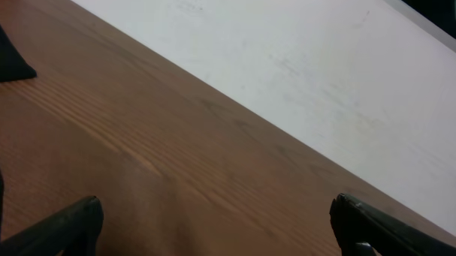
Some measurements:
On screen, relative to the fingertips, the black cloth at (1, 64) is higher.
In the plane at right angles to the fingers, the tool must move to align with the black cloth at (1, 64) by 0.277 m to the left and 0.001 m up.
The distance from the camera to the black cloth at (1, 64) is 0.309 m.
